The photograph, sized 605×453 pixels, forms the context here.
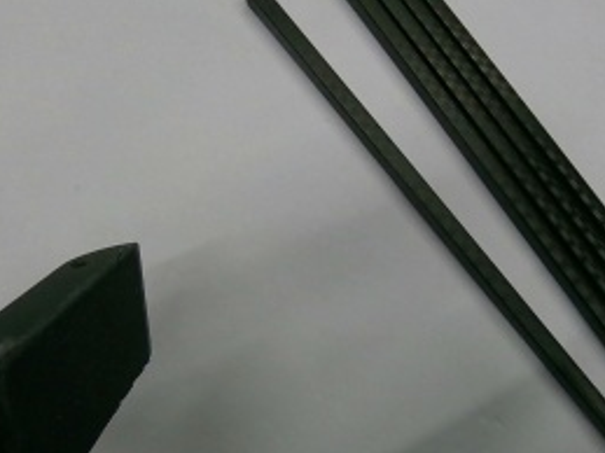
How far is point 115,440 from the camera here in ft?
0.361

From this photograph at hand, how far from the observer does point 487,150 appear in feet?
0.438

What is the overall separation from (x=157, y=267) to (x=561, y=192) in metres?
0.104

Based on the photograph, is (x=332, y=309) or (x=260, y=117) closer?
(x=332, y=309)

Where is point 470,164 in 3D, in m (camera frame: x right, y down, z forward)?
(0.046, -0.017, 0.135)

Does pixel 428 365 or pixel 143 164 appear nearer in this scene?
pixel 428 365

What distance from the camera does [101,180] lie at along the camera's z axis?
135 mm

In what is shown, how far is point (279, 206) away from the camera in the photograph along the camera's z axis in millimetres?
131

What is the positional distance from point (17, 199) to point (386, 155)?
95 millimetres

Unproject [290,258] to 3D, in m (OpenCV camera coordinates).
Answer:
(-0.003, 0.008, 0.126)

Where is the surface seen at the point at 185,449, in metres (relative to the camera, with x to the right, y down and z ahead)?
(-0.025, 0.047, 0.109)

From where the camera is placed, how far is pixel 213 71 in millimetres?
149

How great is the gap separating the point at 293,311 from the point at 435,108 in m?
0.069

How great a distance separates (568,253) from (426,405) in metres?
0.052

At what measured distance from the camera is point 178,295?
0.122 meters

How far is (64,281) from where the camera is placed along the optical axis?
75 millimetres

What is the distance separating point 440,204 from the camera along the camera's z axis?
130 millimetres

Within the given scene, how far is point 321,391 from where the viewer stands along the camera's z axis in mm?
113

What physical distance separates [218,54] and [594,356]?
0.425 feet

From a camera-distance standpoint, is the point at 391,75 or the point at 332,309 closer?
the point at 332,309

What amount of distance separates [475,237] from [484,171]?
18 mm
